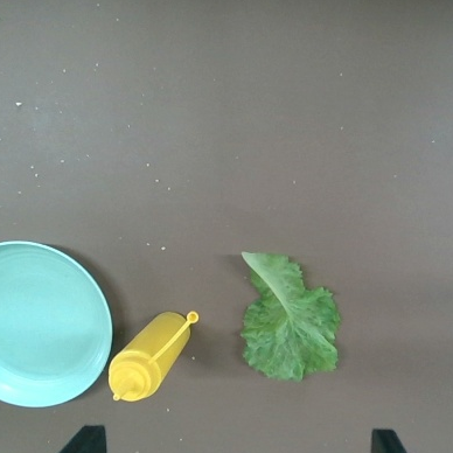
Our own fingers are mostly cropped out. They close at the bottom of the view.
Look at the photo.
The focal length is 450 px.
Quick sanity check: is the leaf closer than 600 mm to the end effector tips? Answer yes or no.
yes
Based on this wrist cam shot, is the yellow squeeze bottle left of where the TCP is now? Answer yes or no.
yes
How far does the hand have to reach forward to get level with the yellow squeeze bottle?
Still 224 mm.
